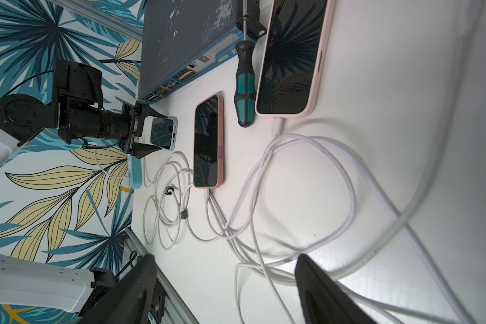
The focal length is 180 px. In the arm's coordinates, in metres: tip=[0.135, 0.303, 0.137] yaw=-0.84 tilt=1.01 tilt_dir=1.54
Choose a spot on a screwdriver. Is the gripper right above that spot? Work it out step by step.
Screwdriver: at (245, 92)
Where the gripper would land: (323, 231)
Gap right in the image: about -0.072 m
Gap up in the image: about 0.152 m
Image right, in the arm's axes = (cos(yaw), sin(yaw)) = (cos(-0.84), sin(-0.84)) = (0.667, -0.745)
Image up, in the arm's axes = (-sin(yaw), cos(yaw)) = (0.745, 0.667)
Move = gap right * image right + gap up * image up = -0.072 * (0.667, -0.745) + 0.152 * (0.745, 0.667) = (0.065, 0.155) m
New position = tip + move = (0.135, 0.303) + (0.065, 0.155) = (0.200, 0.458) m
Length of the move = sqrt(0.065^2 + 0.155^2) = 0.168 m
Lined up (within 0.02 m)? 0.168 >= 0.02, so no
